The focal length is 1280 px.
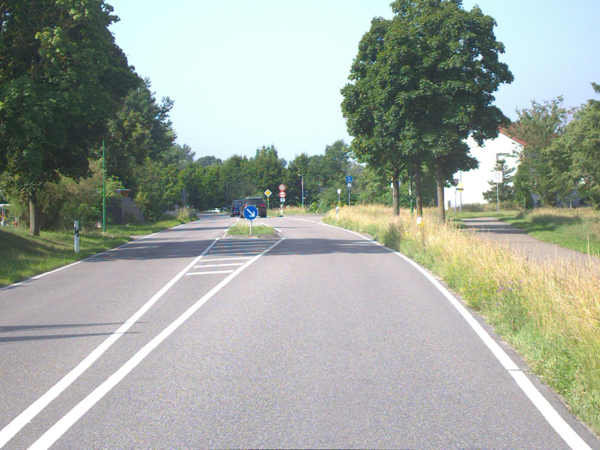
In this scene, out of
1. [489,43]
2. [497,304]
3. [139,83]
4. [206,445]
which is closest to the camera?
[206,445]

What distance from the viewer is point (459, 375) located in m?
11.4

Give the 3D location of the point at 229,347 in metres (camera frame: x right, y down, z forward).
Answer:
(-0.72, 1.24, 13.16)

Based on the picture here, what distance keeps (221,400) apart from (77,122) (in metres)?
30.2

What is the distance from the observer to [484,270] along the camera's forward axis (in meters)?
22.1

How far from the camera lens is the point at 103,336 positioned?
14.5 m

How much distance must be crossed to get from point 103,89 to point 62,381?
26565mm

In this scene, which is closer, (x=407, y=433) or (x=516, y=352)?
(x=407, y=433)

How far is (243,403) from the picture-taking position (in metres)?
9.64

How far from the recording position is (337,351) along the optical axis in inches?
508

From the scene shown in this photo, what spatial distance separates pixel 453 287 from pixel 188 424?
14.4 m

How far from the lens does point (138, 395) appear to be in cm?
995

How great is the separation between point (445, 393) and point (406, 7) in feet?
146

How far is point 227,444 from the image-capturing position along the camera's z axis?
8.03 metres

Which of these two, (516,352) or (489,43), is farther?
(489,43)

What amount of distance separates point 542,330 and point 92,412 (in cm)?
551

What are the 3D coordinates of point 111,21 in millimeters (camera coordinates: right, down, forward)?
(-5226, -5590, 35544)

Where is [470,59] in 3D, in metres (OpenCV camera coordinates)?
(6.66, -6.44, 50.27)

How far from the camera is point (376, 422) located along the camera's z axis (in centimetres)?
888

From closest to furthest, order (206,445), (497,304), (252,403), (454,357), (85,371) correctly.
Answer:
1. (206,445)
2. (252,403)
3. (85,371)
4. (454,357)
5. (497,304)

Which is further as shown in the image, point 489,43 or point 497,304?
point 489,43

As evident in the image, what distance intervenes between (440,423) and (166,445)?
6.55 feet

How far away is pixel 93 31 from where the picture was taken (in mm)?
41408
